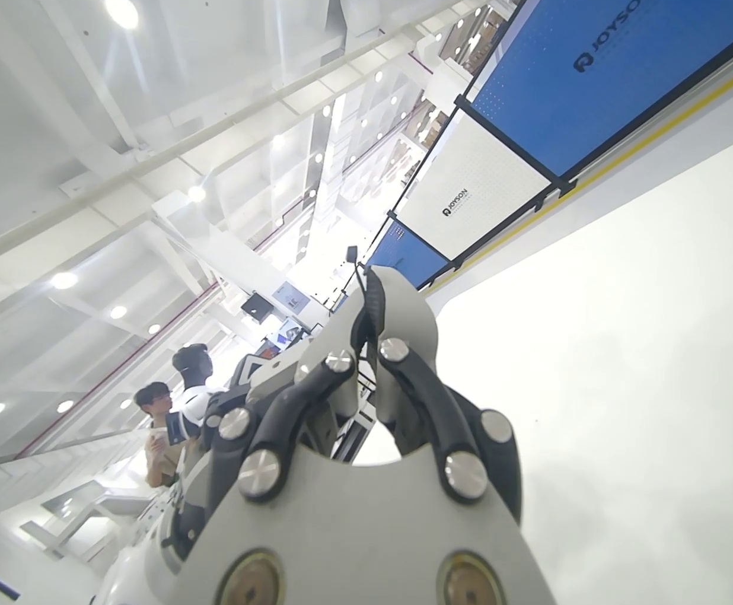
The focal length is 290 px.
From the camera, how far is point (515, 177)?
Options: 2.18 m | 1.31 m
2.18 m
From the camera, how far is point (105, 124)?
Options: 4.85 m | 7.74 m
4.85 m
From the camera, how far is point (419, 15)?
Options: 5.33 m | 8.39 m | 20.79 m | 13.21 m
8.39 m
From the camera, how far is point (179, 210)?
Options: 2.55 m | 0.59 m | 1.22 m | 5.31 m
5.31 m
From the camera, how far is point (156, 247)?
Options: 30.78 m | 6.14 m | 17.98 m | 10.51 m
6.14 m
From the camera, how far is point (611, 487)?
Options: 0.09 m | 0.17 m
0.17 m
Based on this photo, what's the distance between point (179, 210) and point (611, 487)?
Options: 4.78 m | 9.39 m | 6.70 m
6.70 m
